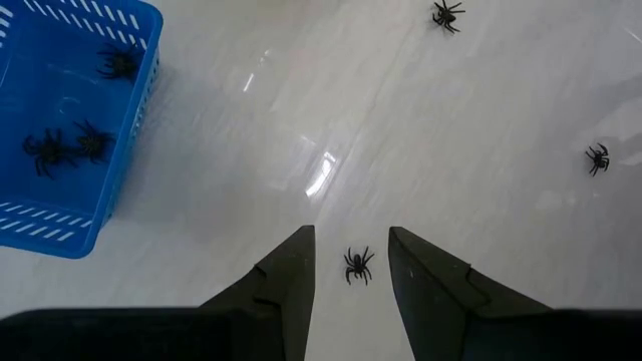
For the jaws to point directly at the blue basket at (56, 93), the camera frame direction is up.
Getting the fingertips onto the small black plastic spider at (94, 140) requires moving 173mm to the left, 6mm up and 128mm forward.
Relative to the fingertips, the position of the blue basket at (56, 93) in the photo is higher.
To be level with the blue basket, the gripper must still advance 134mm.
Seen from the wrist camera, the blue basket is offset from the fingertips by 197mm to the left.
